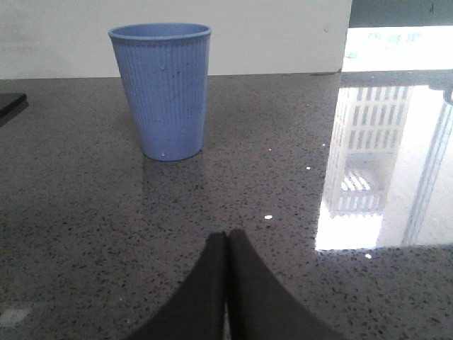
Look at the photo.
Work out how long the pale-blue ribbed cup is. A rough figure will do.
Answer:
~12 cm.
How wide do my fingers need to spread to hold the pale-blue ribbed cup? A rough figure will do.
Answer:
~7 cm.
